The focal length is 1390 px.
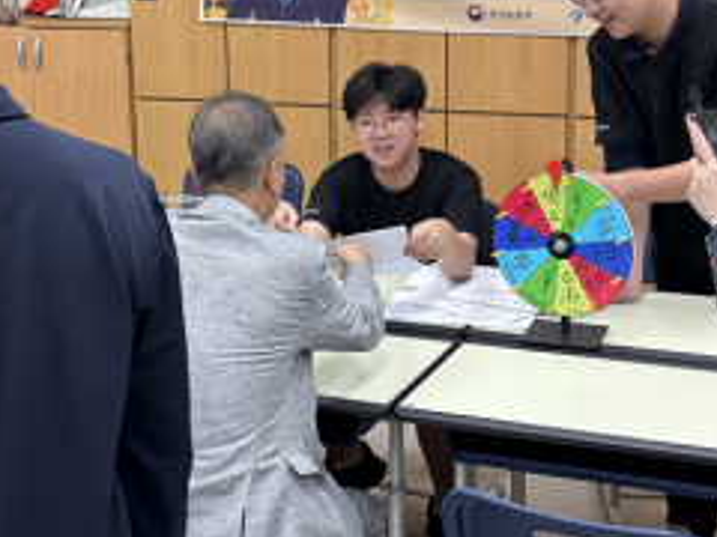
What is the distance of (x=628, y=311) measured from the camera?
10.5ft

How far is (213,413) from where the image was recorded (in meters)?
2.30

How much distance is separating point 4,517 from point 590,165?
4041 millimetres

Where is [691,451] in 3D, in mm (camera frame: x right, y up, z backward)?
(538, -303, -2371)

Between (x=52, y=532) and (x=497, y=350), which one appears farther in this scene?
(x=497, y=350)

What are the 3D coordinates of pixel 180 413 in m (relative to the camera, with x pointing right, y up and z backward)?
(-0.18, -0.14, -1.37)

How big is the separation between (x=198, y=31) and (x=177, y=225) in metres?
3.39

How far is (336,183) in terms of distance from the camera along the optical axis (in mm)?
3613

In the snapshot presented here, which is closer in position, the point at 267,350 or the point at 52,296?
the point at 52,296

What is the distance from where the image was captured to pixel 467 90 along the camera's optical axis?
5.17m

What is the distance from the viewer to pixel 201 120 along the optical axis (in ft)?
7.81

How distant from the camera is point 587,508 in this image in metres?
3.78

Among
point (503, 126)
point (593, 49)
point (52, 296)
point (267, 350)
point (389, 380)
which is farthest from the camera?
point (503, 126)

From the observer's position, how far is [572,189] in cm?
284

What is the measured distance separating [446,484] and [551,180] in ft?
3.20

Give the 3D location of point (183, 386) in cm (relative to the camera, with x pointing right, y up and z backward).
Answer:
(-17, -12, -137)

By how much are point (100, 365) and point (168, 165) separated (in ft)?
14.9

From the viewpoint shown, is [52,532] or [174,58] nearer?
[52,532]

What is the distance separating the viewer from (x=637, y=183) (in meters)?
3.06

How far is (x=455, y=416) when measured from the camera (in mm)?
2530

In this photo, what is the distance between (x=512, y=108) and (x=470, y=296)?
196 centimetres

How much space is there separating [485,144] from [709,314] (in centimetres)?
210

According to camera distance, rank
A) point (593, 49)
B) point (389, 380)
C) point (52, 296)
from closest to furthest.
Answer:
point (52, 296) → point (389, 380) → point (593, 49)
